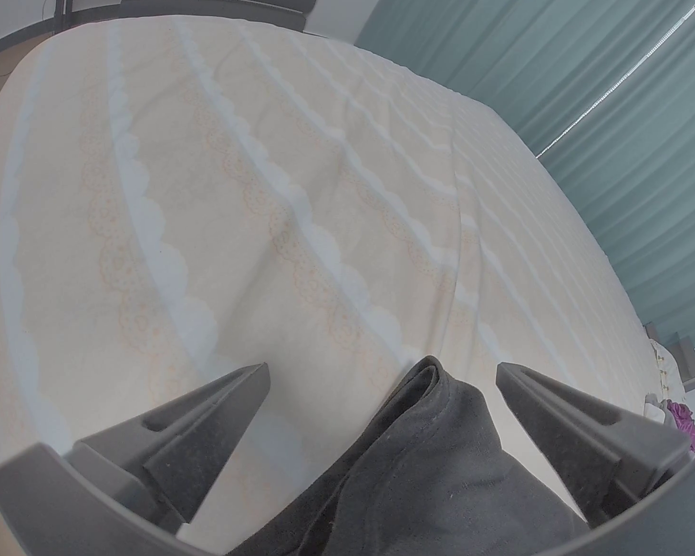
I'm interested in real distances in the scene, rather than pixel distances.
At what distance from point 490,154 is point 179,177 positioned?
1.668ft

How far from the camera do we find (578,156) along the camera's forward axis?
2.787 ft

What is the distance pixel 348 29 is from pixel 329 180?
2155 mm

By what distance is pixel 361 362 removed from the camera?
0.12 meters

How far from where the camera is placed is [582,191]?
35.63 inches

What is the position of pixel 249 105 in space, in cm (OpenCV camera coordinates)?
(-8.5, -13.7, 16.8)

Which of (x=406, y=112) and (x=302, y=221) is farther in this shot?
(x=406, y=112)

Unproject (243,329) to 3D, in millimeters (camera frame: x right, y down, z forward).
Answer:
(-45, 23, 105)

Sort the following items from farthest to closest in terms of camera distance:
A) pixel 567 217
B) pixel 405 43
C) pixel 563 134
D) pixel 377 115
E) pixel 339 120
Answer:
1. pixel 405 43
2. pixel 563 134
3. pixel 567 217
4. pixel 377 115
5. pixel 339 120

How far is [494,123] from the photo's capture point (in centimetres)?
67.2

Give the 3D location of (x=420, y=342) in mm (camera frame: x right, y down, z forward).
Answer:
(43, 39, 142)

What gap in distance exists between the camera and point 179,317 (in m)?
0.09

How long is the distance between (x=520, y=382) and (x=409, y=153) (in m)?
0.24

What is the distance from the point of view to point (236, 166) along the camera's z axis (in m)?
0.14

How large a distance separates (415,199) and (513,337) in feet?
0.49

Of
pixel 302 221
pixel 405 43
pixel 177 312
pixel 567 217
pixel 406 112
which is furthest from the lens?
pixel 405 43

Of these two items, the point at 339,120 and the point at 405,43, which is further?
the point at 405,43

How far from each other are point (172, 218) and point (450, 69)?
178.6cm

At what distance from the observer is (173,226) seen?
4.21 inches

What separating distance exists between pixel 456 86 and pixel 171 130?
1.70 m

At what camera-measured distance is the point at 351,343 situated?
0.409ft

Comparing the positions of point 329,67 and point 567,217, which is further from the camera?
point 567,217

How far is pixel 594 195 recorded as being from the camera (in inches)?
33.95
